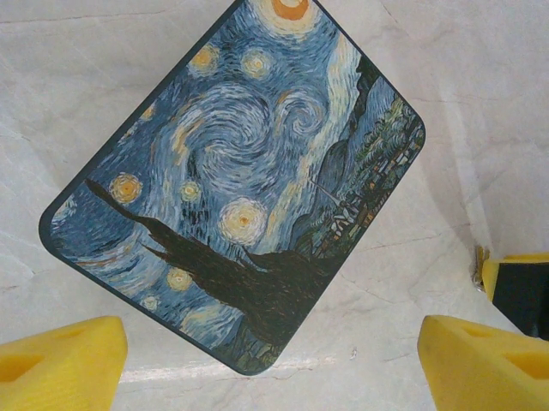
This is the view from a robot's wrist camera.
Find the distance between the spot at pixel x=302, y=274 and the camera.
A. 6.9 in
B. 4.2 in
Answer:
A. 6.9 in
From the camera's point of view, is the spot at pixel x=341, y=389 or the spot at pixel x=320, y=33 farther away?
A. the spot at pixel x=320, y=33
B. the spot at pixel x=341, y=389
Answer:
B. the spot at pixel x=341, y=389
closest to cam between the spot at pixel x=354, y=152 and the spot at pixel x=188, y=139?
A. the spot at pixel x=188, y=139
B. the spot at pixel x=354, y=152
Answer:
A. the spot at pixel x=188, y=139
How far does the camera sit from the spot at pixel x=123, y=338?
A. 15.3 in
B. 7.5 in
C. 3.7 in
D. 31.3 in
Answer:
C. 3.7 in
